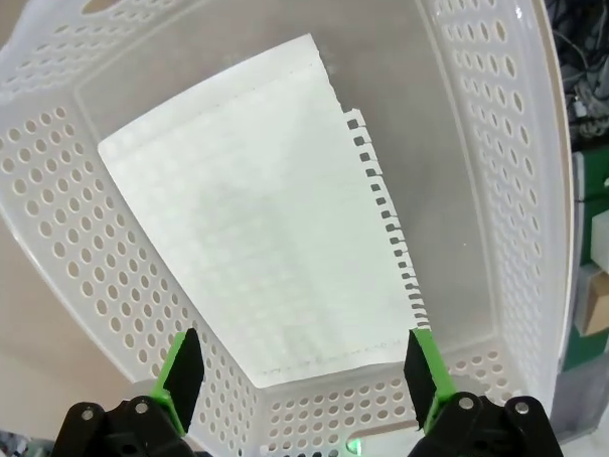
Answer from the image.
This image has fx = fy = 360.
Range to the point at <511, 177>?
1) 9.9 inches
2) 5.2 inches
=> 2
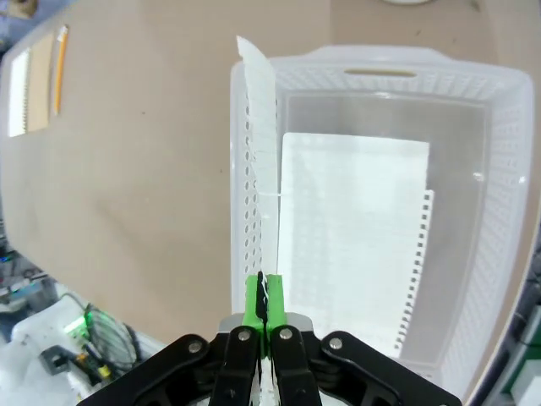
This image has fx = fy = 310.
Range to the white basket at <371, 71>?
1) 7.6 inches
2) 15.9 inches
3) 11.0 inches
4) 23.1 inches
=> 1
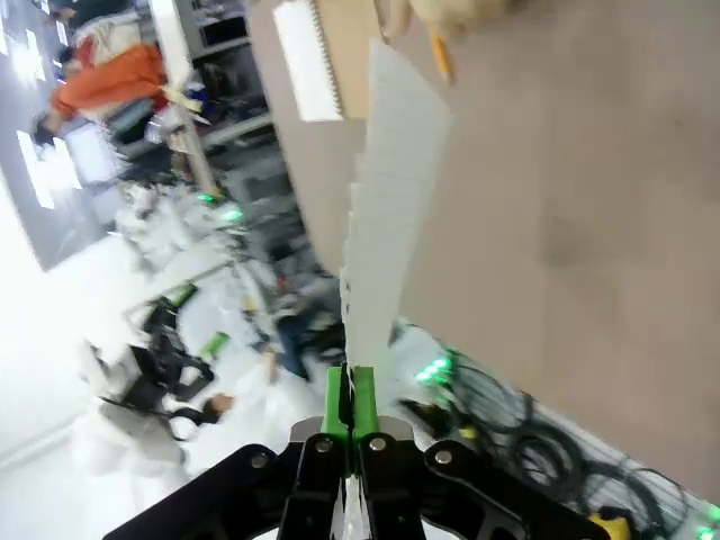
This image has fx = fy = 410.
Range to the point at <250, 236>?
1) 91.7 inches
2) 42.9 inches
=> 1
